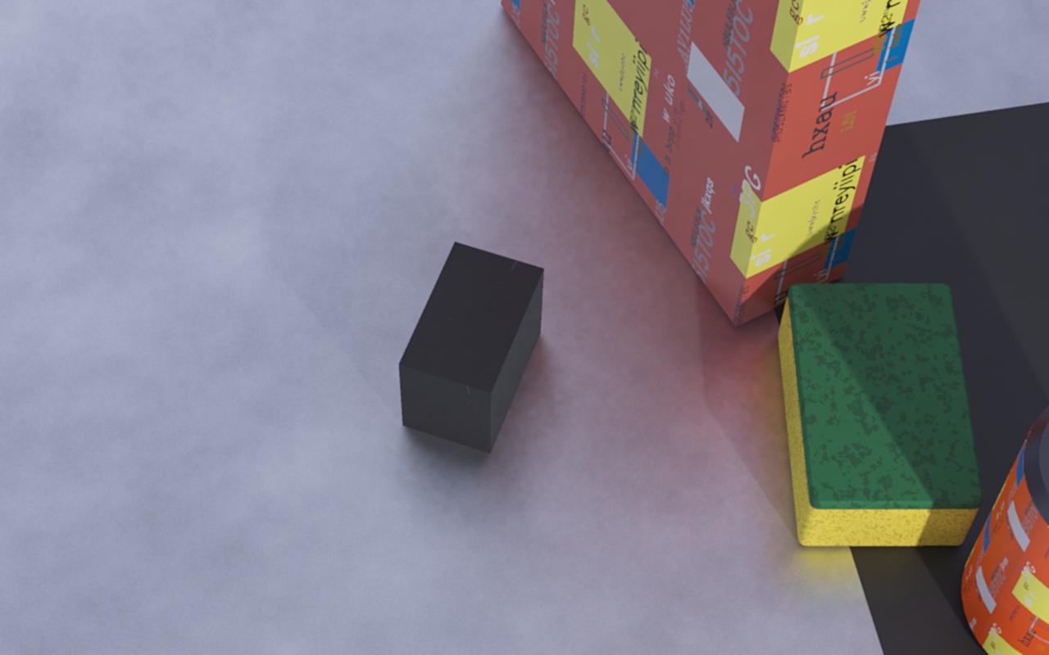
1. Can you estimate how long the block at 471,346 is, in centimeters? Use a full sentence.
Measured along its longest side, the block at 471,346 is about 8 cm.
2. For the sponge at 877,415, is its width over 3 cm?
Yes.
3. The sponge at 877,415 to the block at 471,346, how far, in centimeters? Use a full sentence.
The distance of the sponge at 877,415 from the block at 471,346 is about 16 cm.
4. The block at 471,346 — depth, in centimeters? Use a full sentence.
The estimated depth of the block at 471,346 from the camera is 75 cm.
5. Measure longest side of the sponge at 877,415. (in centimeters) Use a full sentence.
In the real world, the longest dimension of the sponge at 877,415 is about 11 cm.
